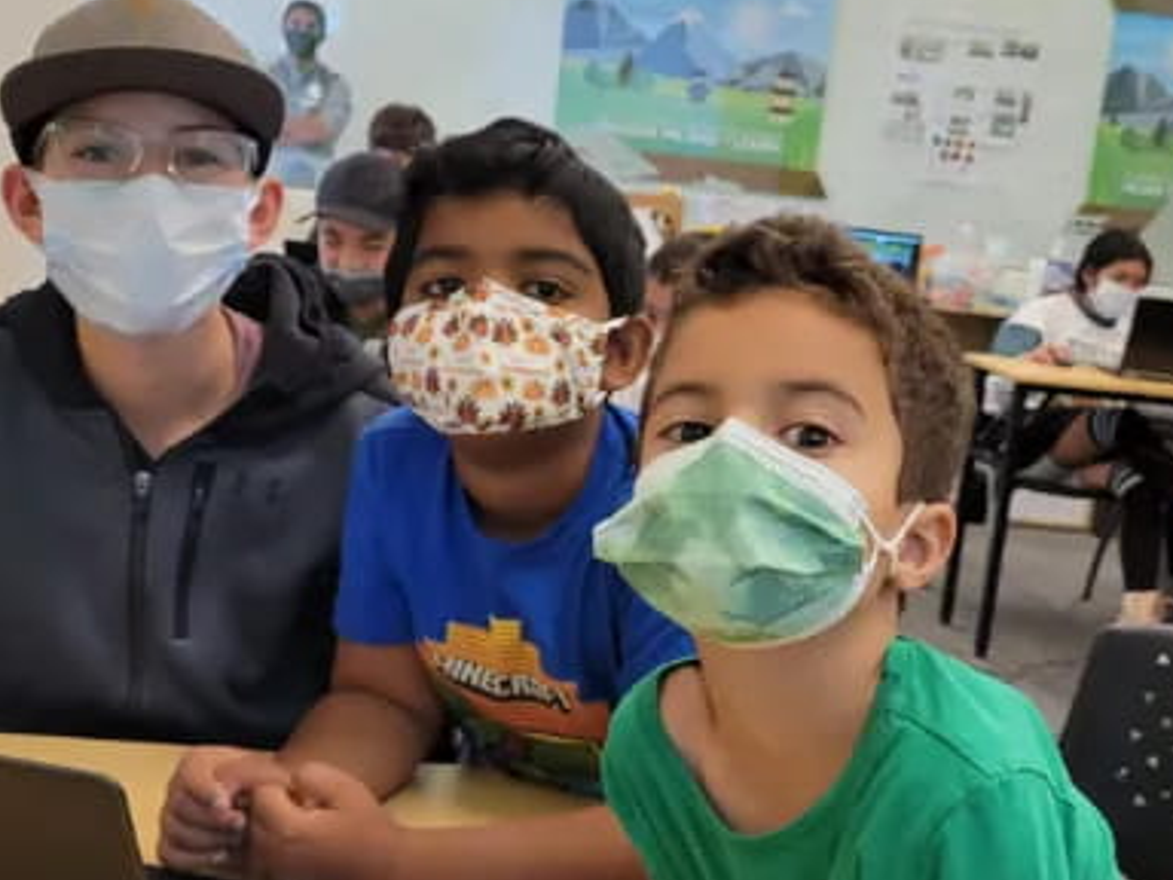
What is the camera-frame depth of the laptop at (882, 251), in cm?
591.0
